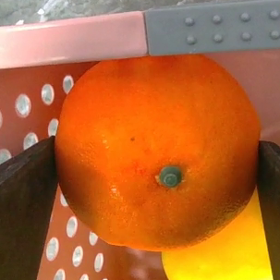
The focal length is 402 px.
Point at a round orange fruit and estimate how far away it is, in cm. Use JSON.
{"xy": [158, 146], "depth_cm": 11.5}
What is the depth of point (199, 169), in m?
0.118
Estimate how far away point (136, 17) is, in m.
0.095
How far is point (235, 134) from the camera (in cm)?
12.5
